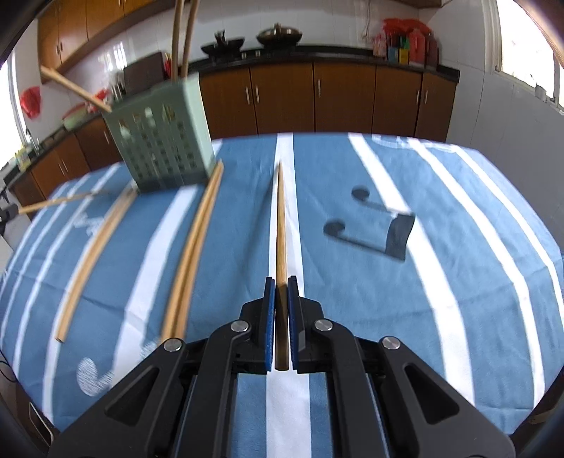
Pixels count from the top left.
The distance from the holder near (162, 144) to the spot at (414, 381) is 317mm.
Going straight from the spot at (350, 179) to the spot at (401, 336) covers 201mm.
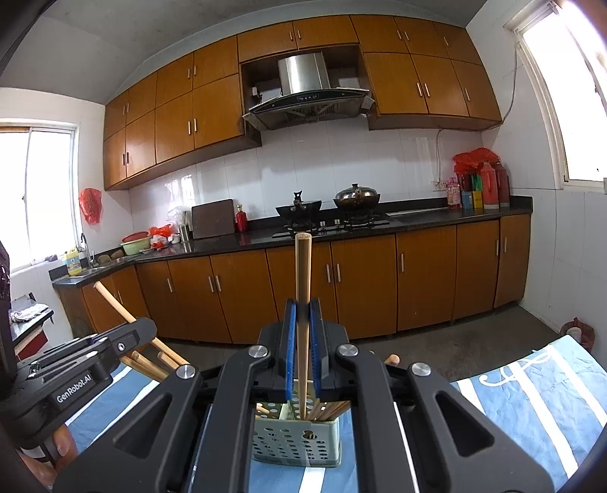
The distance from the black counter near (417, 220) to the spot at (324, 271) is 669mm.
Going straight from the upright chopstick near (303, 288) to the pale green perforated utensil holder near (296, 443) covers 241mm.
